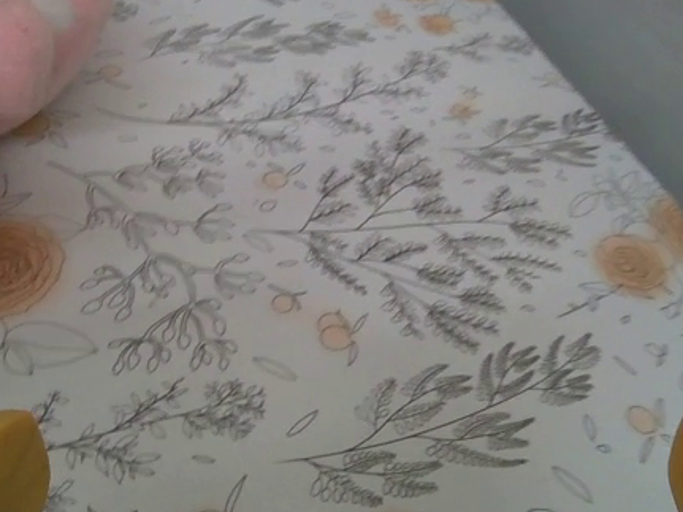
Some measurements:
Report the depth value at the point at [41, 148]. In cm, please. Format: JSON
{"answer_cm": 22.8}

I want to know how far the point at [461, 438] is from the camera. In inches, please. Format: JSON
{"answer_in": 7.2}

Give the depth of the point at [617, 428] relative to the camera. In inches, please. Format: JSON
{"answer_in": 7.6}

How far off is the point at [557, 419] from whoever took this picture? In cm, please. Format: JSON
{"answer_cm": 19.2}

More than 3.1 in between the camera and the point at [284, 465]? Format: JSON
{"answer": true}

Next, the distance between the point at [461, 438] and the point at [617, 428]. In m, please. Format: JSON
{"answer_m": 0.051}

